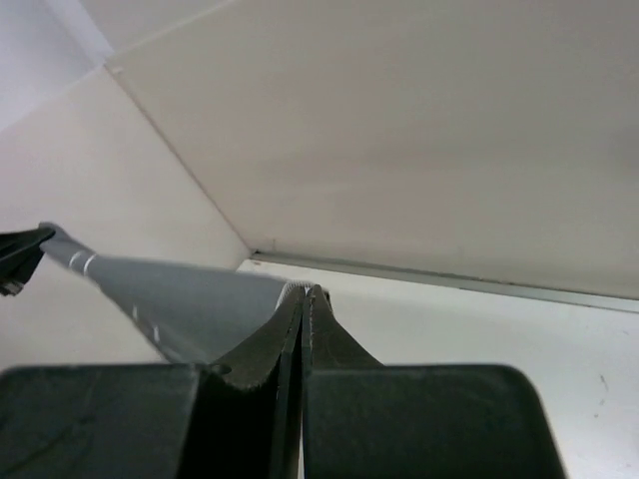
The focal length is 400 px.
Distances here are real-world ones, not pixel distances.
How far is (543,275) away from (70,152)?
2.999 ft

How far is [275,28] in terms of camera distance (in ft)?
1.873

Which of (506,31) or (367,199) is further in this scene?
(367,199)

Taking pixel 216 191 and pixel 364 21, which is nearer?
pixel 364 21

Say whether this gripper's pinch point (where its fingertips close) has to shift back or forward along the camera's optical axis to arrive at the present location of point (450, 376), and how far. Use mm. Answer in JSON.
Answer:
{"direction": "back", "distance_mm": 116}

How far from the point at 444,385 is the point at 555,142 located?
1.815 feet

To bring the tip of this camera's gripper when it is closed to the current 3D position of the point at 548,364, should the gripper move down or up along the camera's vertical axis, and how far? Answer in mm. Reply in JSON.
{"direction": "down", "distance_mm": 157}

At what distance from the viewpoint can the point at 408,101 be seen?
54.7cm

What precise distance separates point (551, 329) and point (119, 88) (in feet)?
3.123

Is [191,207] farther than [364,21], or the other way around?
[191,207]

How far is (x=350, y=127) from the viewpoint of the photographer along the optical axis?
629mm

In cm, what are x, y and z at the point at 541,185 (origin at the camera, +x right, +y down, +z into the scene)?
(30.3, -7.9, 53.9)

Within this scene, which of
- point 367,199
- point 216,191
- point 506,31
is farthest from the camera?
point 216,191

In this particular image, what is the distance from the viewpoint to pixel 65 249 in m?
0.466

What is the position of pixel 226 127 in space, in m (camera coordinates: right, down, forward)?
(-0.189, -0.229, 0.783)

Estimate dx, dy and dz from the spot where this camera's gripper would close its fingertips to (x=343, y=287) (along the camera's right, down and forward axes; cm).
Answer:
(5.3, 7.8, 70.0)

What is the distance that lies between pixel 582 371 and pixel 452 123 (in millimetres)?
386

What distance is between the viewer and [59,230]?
53.3cm

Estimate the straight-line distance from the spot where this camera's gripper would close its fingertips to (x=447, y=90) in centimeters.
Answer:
45.3

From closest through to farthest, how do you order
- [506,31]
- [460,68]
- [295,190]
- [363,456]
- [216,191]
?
1. [363,456]
2. [506,31]
3. [460,68]
4. [295,190]
5. [216,191]

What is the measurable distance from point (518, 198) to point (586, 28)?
0.765ft

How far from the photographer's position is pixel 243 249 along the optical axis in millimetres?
1134

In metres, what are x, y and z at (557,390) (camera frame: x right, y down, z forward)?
(0.323, 0.203, 0.533)

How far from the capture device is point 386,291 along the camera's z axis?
2.595ft

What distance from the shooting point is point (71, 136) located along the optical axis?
30.84 inches

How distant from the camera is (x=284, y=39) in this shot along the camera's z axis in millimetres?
575

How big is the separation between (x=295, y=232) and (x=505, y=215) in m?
0.479
